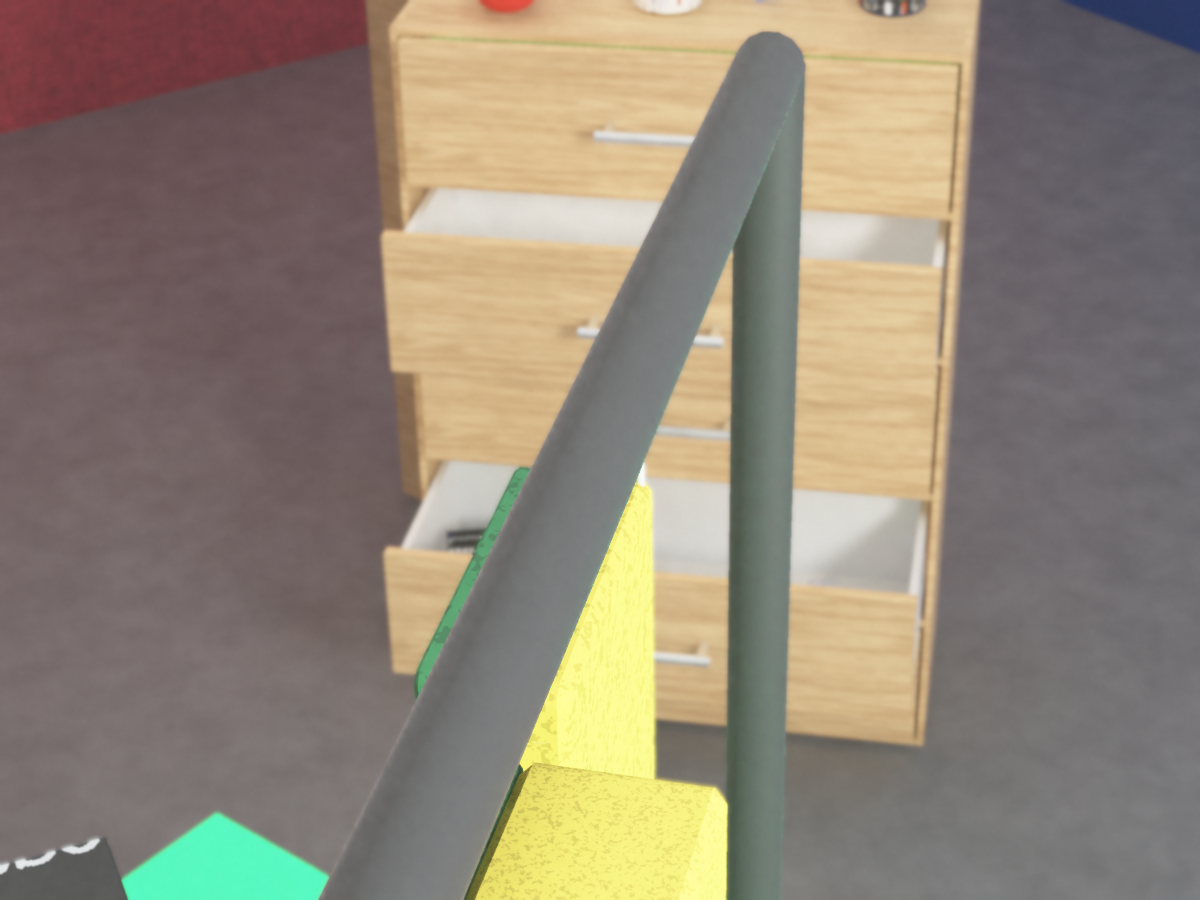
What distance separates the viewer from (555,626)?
1.126 ft

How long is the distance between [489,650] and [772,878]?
1.225 ft

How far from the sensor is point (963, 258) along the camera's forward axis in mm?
3528

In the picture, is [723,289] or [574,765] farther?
[723,289]

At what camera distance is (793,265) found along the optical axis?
578 millimetres

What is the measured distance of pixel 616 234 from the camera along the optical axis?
2.386 meters

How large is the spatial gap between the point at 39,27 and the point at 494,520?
377.9 centimetres

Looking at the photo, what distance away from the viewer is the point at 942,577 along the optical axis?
9.061ft

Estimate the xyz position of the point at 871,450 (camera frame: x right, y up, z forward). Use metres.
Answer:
(0.278, -0.001, 2.286)

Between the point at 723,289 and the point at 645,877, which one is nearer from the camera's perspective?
the point at 645,877

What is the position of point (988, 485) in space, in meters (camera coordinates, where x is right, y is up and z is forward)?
(0.512, -0.047, 2.945)

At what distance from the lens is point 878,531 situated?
7.968 feet

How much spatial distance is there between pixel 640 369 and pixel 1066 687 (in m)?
2.240

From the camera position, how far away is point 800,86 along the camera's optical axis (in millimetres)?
554

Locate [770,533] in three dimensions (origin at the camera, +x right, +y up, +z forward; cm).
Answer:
(4.7, -2.3, 61.7)

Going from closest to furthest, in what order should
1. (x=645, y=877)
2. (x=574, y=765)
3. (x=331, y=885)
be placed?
(x=331, y=885) < (x=645, y=877) < (x=574, y=765)

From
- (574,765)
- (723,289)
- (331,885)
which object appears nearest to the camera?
(331,885)

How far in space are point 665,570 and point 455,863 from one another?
2189mm

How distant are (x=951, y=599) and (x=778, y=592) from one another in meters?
2.130

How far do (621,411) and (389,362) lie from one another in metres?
2.894

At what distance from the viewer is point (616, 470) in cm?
38.1

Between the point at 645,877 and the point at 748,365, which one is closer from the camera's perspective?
the point at 645,877

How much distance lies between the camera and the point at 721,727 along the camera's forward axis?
2513 millimetres
